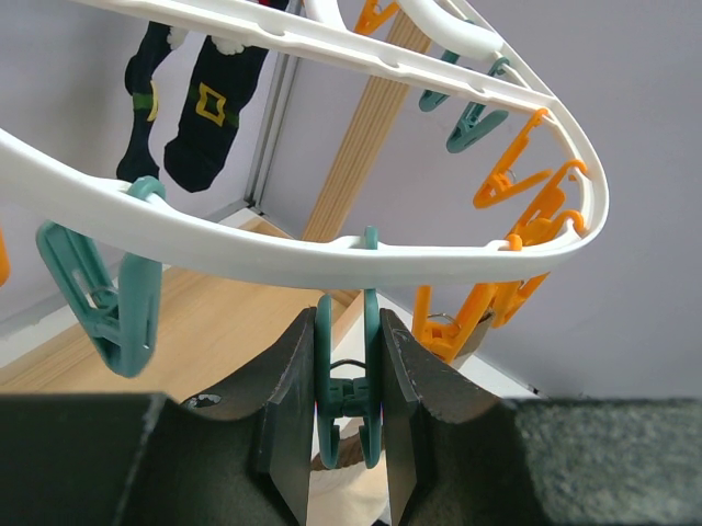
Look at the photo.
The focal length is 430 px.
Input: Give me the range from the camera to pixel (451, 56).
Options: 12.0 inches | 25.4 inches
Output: 12.0 inches
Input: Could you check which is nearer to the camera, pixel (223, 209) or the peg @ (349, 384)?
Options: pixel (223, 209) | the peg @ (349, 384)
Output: the peg @ (349, 384)
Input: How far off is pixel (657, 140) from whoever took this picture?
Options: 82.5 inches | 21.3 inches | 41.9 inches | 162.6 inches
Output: 21.3 inches
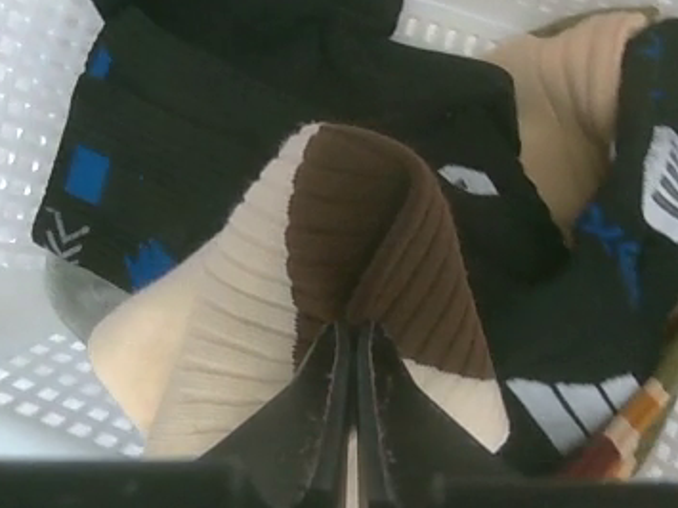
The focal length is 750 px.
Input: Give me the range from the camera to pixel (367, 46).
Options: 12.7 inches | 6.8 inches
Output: 12.7 inches
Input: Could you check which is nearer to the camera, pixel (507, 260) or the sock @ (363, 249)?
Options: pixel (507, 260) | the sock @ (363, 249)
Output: the sock @ (363, 249)
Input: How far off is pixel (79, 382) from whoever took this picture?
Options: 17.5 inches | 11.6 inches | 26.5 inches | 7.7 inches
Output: 11.6 inches
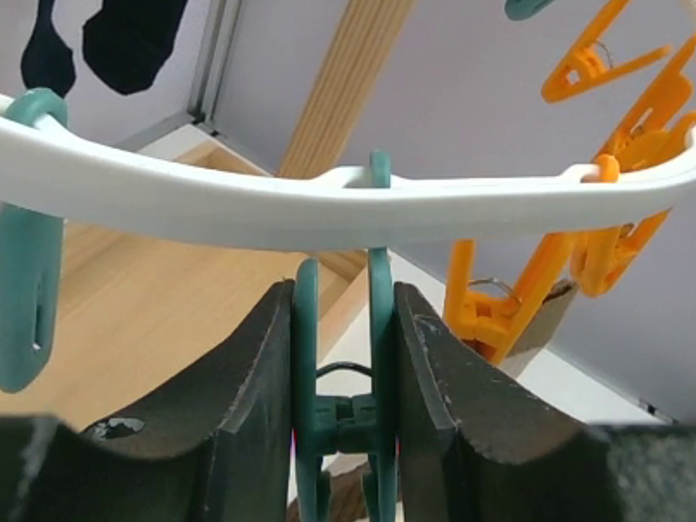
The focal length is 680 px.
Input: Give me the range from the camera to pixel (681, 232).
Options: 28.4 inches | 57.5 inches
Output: 28.4 inches
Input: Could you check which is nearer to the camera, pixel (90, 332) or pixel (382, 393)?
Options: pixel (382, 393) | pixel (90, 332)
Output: pixel (382, 393)
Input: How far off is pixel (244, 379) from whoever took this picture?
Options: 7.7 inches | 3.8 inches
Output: 3.8 inches
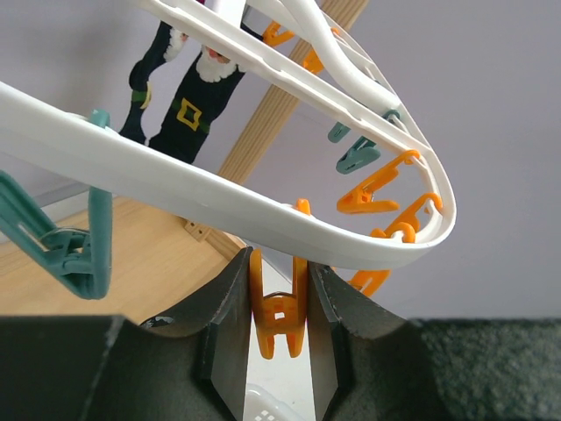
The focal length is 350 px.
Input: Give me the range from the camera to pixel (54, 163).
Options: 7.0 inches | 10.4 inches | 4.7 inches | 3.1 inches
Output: 3.1 inches
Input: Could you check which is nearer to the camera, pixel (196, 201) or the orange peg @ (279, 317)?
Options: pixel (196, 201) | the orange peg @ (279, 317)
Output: pixel (196, 201)
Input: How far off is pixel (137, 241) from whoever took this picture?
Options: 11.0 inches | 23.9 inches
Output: 23.9 inches
